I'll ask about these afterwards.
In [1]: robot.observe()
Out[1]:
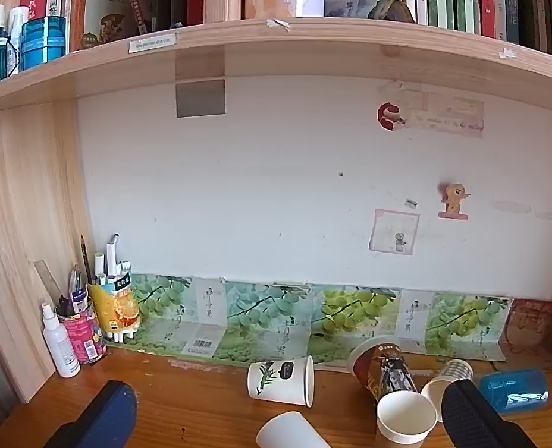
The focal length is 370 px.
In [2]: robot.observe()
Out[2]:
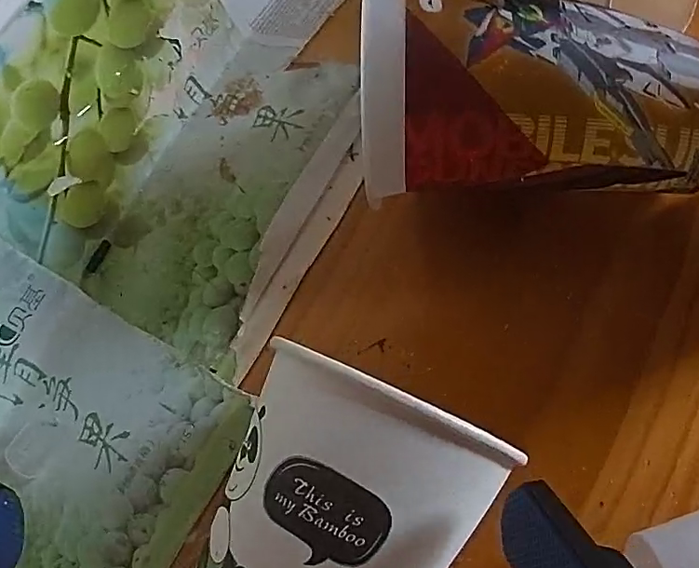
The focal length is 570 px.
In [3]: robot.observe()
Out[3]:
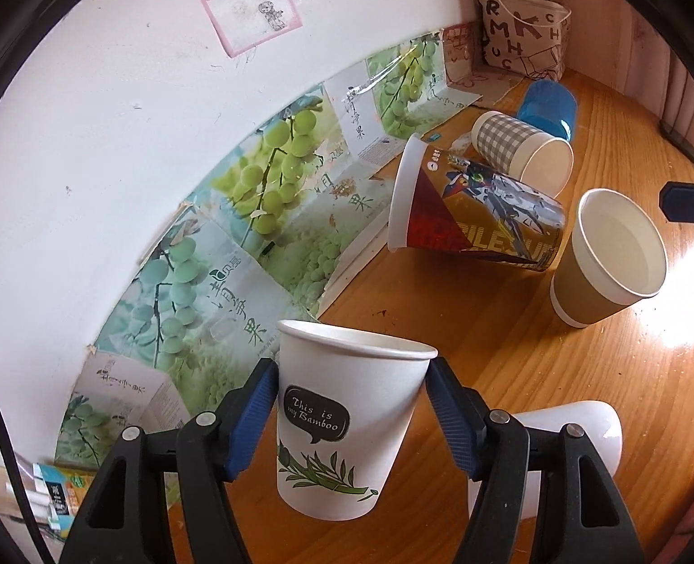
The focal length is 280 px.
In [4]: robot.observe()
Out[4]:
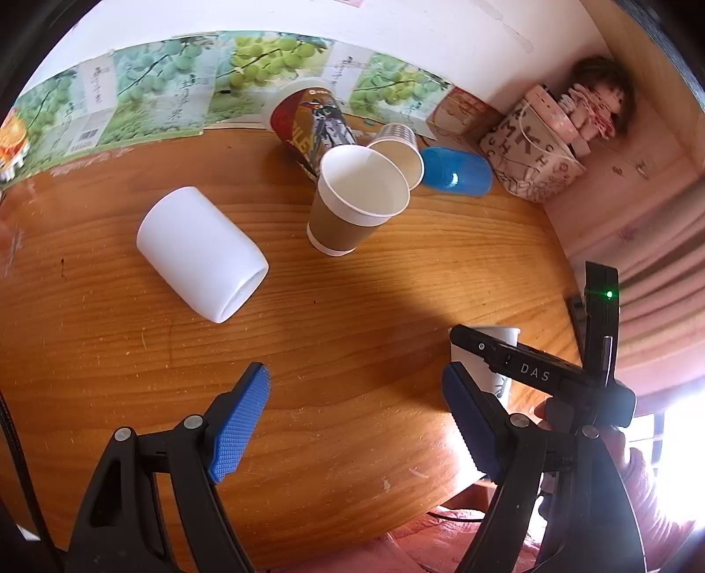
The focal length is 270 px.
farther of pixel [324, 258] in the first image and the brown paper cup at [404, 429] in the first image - Pixel [324, 258] in the first image
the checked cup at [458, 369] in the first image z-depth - 17.5 in
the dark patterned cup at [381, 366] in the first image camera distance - 17.7 in
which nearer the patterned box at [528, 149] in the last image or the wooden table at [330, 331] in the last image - The wooden table
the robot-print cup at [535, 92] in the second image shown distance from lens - 5.8 in
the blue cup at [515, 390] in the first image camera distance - 15.8 in
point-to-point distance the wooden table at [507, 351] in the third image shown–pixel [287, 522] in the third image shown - 8.2 in
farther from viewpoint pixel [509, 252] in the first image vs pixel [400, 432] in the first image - Pixel [509, 252] in the first image
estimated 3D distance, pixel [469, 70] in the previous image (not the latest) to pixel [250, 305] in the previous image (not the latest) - 19.4 in
